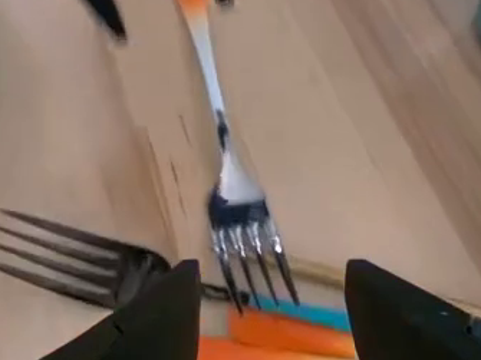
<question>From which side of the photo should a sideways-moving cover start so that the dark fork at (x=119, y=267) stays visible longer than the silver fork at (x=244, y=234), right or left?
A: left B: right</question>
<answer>B: right</answer>
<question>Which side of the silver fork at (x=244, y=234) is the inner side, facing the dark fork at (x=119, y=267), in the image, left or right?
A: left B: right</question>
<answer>A: left</answer>
